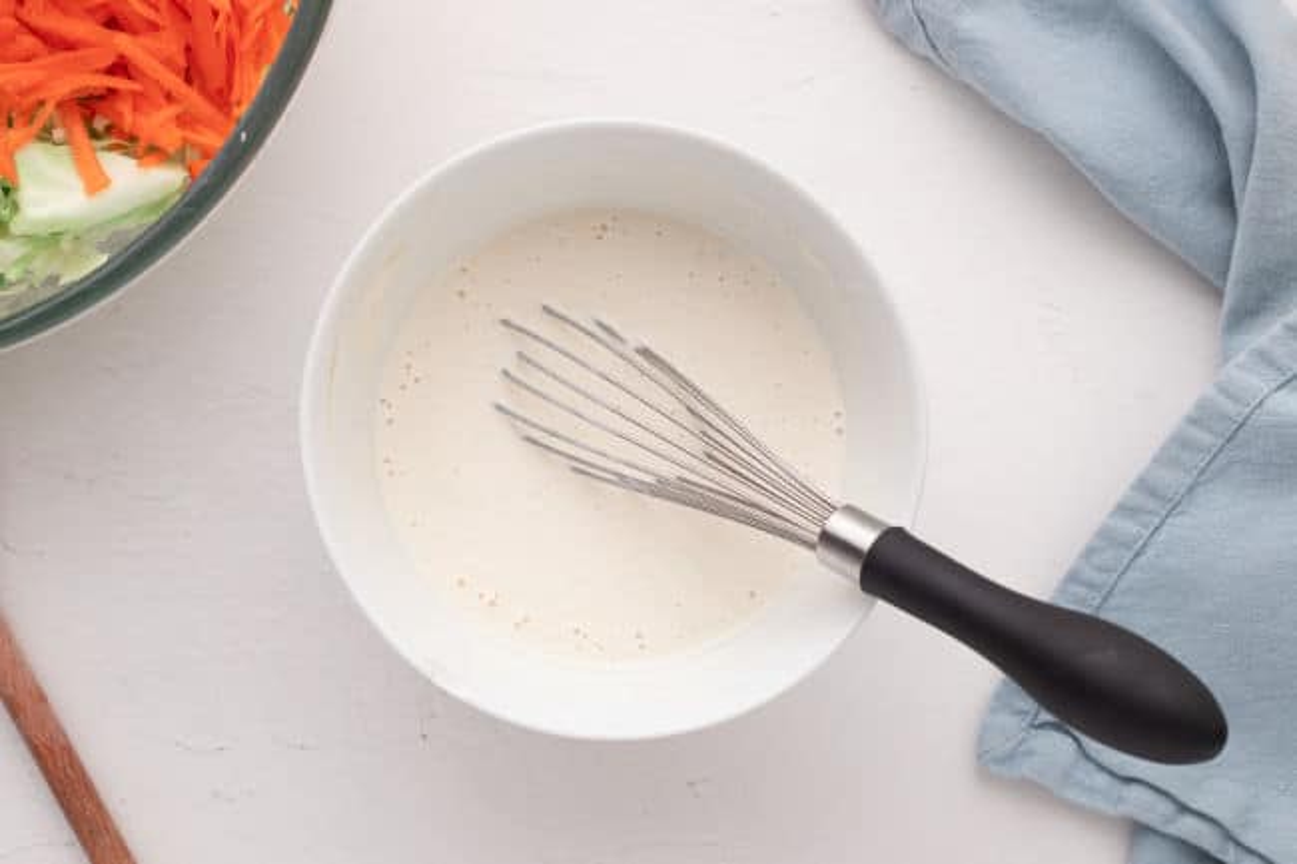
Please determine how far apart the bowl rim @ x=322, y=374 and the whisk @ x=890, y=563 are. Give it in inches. Roughly 6 inches.
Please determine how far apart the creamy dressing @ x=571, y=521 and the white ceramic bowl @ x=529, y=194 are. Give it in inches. Roughly 4 inches.
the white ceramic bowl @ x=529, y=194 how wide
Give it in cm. Looks like 17 centimeters.
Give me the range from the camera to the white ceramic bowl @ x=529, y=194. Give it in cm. 66 centimeters.
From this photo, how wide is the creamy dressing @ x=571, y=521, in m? Something like 0.13 meters.
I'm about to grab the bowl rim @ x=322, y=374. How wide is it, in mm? It measures about 166 millimeters.
